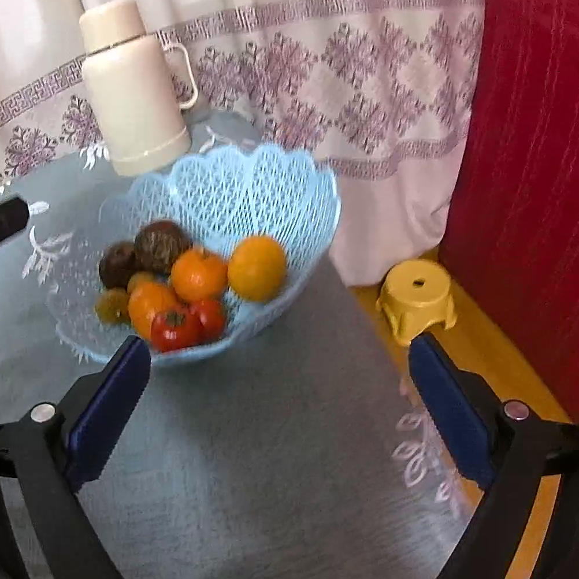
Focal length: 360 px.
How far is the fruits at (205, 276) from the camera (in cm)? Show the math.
Physical size ≈ 3.7 cm
Opposite edges: (170, 276), (226, 276)
Size in pixels = 226 − 170 = 56 px
Distance from the camera = focal length × physical size / size in pixels = 360 × 3.7 / 56 = 23.8 cm
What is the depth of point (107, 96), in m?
0.404
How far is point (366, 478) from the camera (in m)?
0.135
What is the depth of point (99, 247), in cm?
27.3
